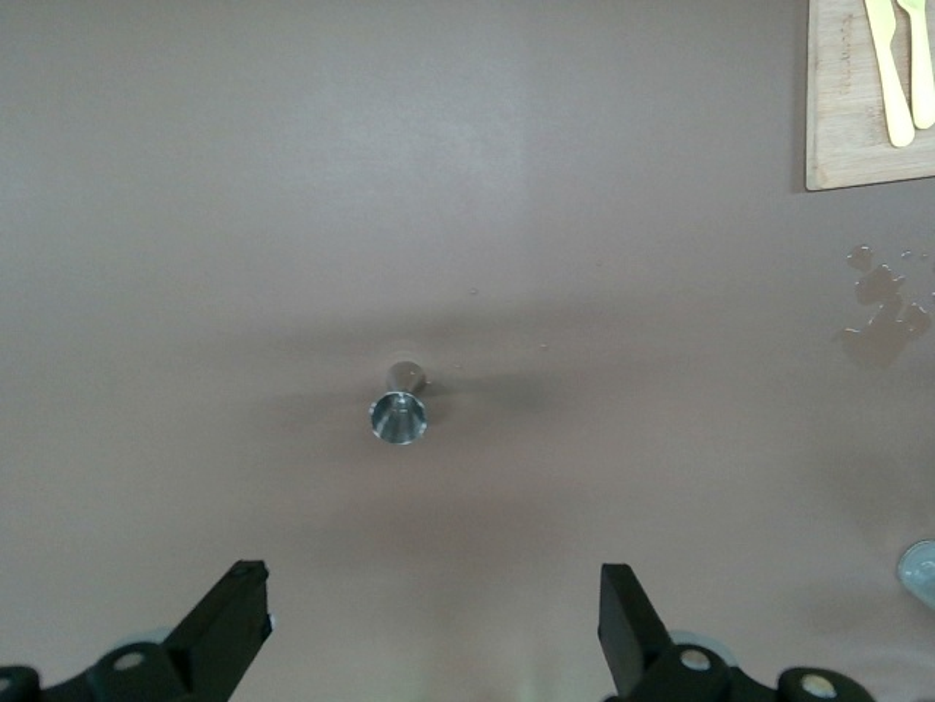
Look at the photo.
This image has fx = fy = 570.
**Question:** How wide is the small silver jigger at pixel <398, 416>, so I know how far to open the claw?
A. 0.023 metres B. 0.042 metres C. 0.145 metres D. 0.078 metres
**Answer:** B.

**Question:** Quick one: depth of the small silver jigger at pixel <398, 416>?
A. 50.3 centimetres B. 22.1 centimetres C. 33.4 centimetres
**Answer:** A.

